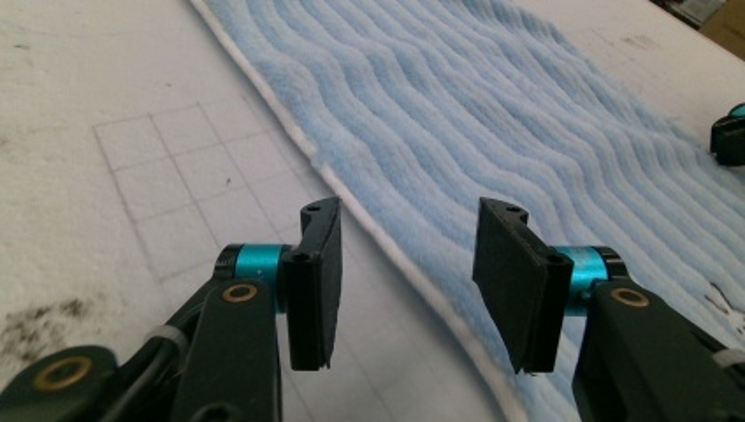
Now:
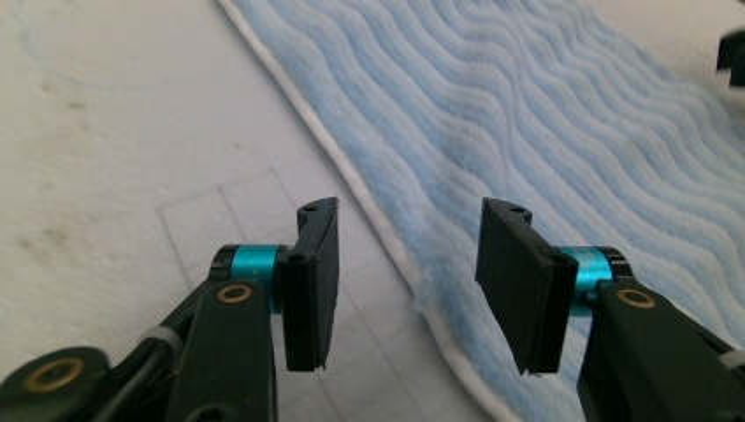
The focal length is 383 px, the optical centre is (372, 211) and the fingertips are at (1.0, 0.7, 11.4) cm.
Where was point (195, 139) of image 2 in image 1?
[131, 78]
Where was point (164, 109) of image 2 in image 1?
[104, 55]
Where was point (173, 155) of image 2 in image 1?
[109, 89]
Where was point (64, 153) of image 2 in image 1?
[8, 81]
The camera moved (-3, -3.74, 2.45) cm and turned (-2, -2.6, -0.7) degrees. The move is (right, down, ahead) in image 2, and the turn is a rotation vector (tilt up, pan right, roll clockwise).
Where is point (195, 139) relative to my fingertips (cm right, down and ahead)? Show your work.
Match in image 1: (131, 78)
Lens distortion: small
With the camera's turn undone = (131, 78) rotated by (2, 2.6, 0.7) degrees = (153, 64)
Shift in y = 64 - 139 = -75 px
Pixels from centre = 64 - 211 = -147 px
Depth = (focal length · move down - pixels from centre · move ahead) / shift = (383 · (-3.74) - (-147) · 2.45) / (-75) = (-1432.42 - (-360.15)) / (-75) = -1072.27 / (-75) = 14.3 cm
Right of the camera = (x - centre x) · depth / focal length = (195 - 372) · 14.3 / 383 = -6.6 cm
Down from the camera = (y - centre y) · depth / focal length = (139 - 211) · 14.3 / 383 = -2.7 cm
Offset = (right, down, depth) - fingertips = (-6.6, -2.7, 14.3) - (1.0, 0.7, 11.4) = (-7.6, -3.4, 2.9) cm
If I closed now, would that point be between the fingertips? no
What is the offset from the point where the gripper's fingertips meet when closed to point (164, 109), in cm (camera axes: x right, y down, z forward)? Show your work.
Match in image 1: (104, 55)
Lens distortion: small
With the camera's turn undone = (104, 55) rotated by (2, 2.6, 0.7) degrees = (127, 41)
Shift in y = 41 - 109 = -68 px
Pixels from centre = 41 - 211 = -170 px
Depth = (focal length · move down - pixels from centre · move ahead) / shift = (383 · (-3.74) - (-170) · 2.45) / (-68) = (-1432.42 - (-416.5)) / (-68) = -1015.92 / (-68) = 14.9 cm
Right of the camera = (x - centre x) · depth / focal length = (164 - 372) · 14.9 / 383 = -8.1 cm
Down from the camera = (y - centre y) · depth / focal length = (109 - 211) · 14.9 / 383 = -4.0 cm
Offset = (right, down, depth) - fingertips = (-8.1, -4.0, 14.9) - (1.0, 0.7, 11.4) = (-9.1, -4.7, 3.5) cm
If I closed now, would that point be between the fingertips? no
